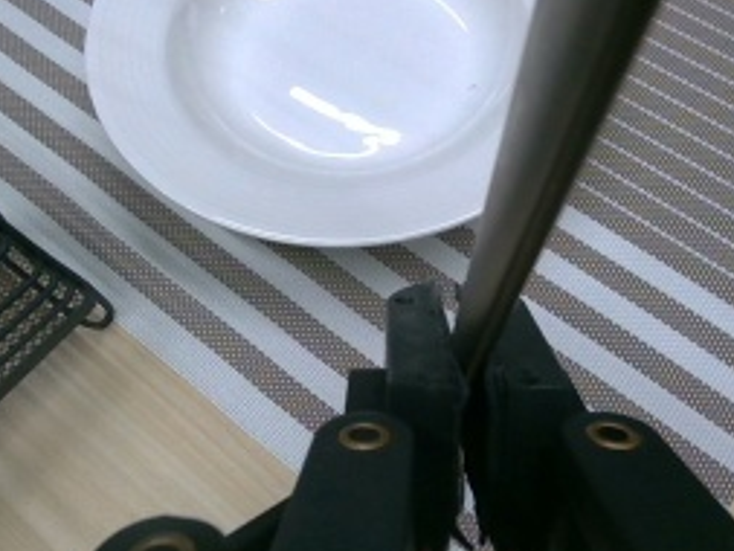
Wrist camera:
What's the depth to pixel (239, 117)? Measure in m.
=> 0.274 m.
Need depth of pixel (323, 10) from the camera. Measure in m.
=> 0.299 m.
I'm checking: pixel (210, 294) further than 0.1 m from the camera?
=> Yes.
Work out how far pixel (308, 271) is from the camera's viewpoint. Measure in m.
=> 0.253 m.
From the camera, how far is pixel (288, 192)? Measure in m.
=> 0.236 m.
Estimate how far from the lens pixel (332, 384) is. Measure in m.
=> 0.234 m.
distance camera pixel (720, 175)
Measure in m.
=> 0.263 m.
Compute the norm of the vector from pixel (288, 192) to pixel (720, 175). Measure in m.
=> 0.182 m.
